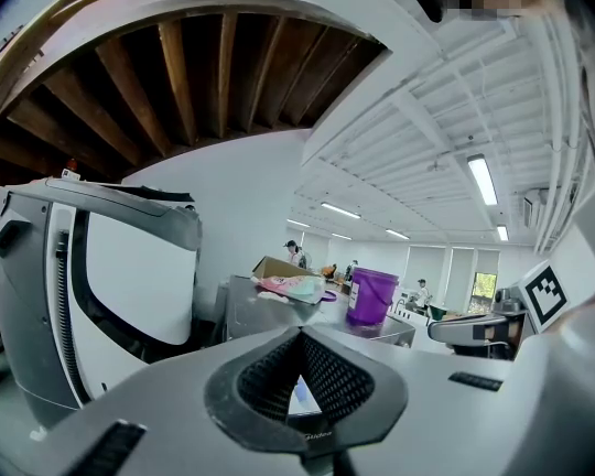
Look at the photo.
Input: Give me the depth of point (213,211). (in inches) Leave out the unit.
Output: 54.6
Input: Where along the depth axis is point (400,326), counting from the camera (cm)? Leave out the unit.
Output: 45.9
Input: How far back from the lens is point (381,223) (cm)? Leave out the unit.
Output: 447.1
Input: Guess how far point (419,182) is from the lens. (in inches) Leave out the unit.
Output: 88.9
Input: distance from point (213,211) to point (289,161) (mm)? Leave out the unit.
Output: 934
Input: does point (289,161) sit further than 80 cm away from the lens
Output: yes
